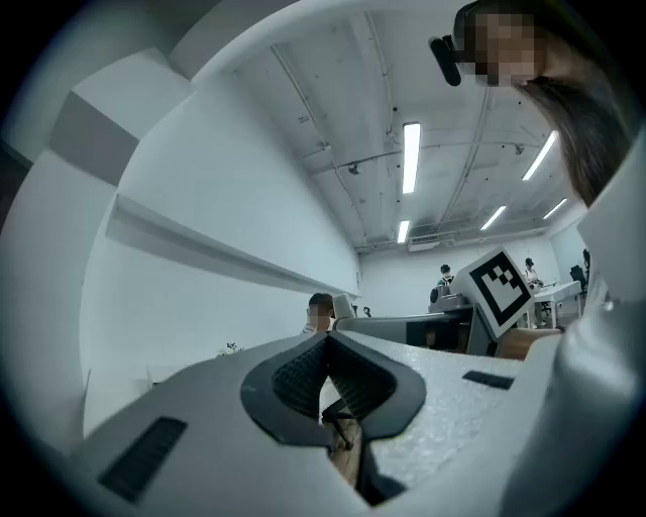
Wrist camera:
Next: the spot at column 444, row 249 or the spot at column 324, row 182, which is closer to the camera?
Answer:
The spot at column 324, row 182.
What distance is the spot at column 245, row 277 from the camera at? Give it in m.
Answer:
Around 1.12 metres.
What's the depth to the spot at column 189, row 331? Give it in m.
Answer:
Around 0.64 metres.
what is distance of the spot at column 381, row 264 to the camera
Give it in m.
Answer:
Around 4.95 metres.
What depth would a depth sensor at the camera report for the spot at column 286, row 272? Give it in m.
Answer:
Around 1.50 metres.
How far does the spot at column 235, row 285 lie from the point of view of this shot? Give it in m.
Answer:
Around 1.02 metres.
